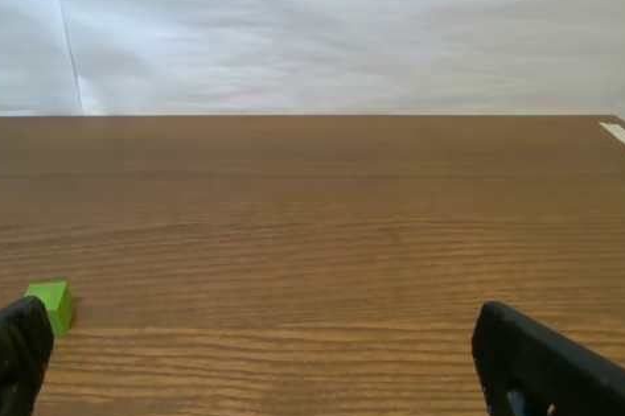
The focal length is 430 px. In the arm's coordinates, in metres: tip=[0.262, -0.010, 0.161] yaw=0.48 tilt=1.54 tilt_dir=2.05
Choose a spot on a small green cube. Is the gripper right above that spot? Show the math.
Small green cube: pixel (54, 292)
Going straight down, the gripper lands: below the picture
Gap right in the picture ≈ -0.145 m
Gap up in the picture ≈ 0.152 m
Picture right, in the arm's axes = (cos(yaw), sin(yaw)) = (cos(0.48), sin(0.48)) = (0.887, 0.462)
Picture up, in the arm's axes = (-sin(yaw), cos(yaw)) = (-0.462, 0.887)
Move = gap right × picture right + gap up × picture up = -0.145 × (0.887, 0.462) + 0.152 × (-0.462, 0.887) = (-0.199, 0.068) m
Target = tip + move = (0.262, -0.010) + (-0.199, 0.068) = (0.063, 0.058) m
Distance to move = √((-0.199)² + 0.068²) = 0.210 m
Lined up (within 0.02 m)? 0.210 ≥ 0.02, so no
